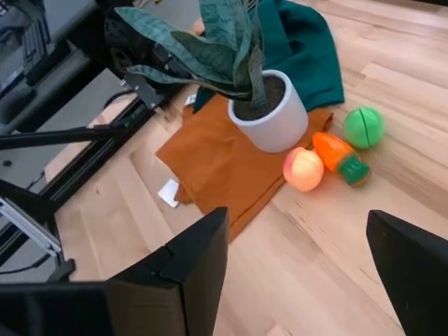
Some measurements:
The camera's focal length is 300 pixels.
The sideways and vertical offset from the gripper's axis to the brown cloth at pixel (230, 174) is 66 mm to the left and 111 mm down.
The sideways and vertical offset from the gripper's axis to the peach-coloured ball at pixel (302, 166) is 33 mm to the right and 68 mm down.
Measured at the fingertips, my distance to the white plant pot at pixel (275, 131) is 305 mm.
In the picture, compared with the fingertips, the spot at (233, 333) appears lower.
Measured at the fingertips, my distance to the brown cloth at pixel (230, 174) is 357 mm.
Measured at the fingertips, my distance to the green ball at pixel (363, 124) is 278 mm.
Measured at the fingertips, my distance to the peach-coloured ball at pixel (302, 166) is 259 mm.
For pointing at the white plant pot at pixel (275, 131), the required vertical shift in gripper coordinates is down.
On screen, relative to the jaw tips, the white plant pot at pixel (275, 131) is higher.
